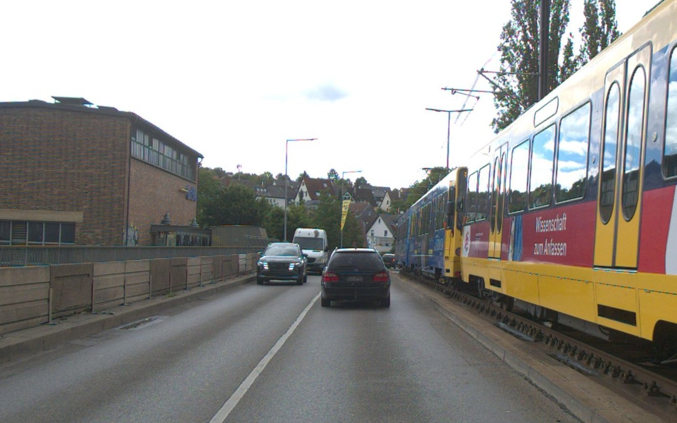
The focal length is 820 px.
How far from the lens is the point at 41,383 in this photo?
9.49m

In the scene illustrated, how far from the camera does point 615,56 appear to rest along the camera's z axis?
869 cm

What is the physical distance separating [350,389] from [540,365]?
2390 mm

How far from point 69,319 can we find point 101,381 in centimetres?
506

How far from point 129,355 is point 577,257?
637cm

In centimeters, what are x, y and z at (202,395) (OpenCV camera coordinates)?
(-144, 185, 871)

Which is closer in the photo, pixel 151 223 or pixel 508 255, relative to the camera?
pixel 508 255

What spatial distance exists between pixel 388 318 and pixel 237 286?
43.5 ft

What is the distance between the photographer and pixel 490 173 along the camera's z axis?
1680 cm

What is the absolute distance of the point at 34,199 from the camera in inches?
2018

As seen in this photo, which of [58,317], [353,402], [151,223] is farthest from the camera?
[151,223]

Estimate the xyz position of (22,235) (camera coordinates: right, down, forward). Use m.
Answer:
(-19.40, 1.41, 51.66)

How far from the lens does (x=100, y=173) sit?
5122 cm

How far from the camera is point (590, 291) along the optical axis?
909 cm

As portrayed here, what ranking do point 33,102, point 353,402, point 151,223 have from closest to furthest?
point 353,402 < point 33,102 < point 151,223

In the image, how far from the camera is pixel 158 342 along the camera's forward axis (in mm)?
13433

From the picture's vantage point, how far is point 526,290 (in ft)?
41.5

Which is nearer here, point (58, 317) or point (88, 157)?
point (58, 317)

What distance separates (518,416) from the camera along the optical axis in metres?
7.59

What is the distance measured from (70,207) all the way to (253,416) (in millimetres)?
46311

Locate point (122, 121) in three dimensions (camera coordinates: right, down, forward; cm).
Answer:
(-1316, -524, 5135)

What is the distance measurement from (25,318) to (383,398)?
633 cm

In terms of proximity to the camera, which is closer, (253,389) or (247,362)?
(253,389)
